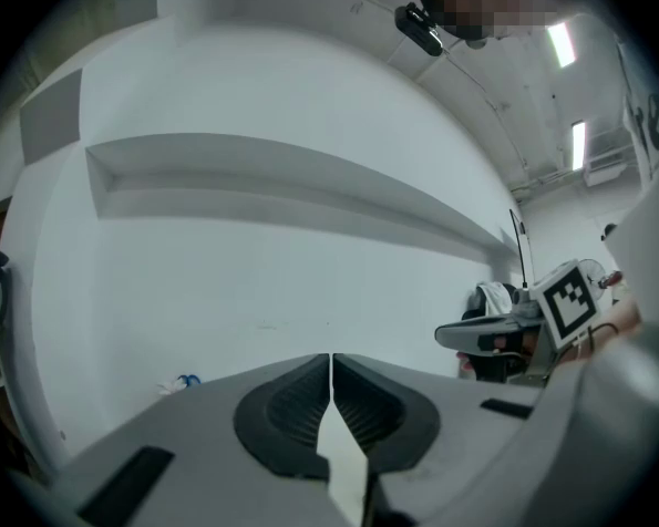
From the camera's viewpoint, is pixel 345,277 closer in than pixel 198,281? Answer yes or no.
no
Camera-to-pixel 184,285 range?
34.6 centimeters
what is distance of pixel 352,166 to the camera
43.6 centimeters
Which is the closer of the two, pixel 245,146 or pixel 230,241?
pixel 245,146
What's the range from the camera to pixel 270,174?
45.8 centimeters
